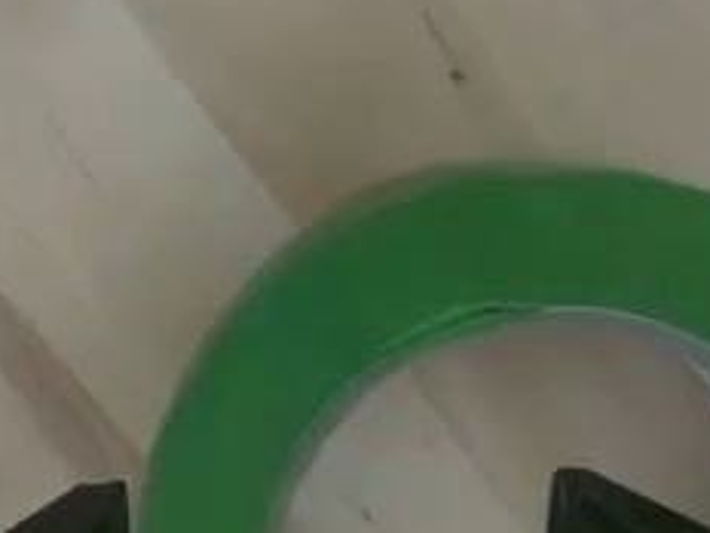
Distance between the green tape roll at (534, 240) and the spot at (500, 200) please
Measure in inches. 0.3 in
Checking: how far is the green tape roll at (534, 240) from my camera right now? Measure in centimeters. 13.8 cm
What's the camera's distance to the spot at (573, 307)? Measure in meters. 0.140 m
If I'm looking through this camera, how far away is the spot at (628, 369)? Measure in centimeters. 16.8 cm
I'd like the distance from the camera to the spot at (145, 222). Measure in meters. 0.160 m
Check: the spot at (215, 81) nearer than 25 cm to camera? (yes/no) yes
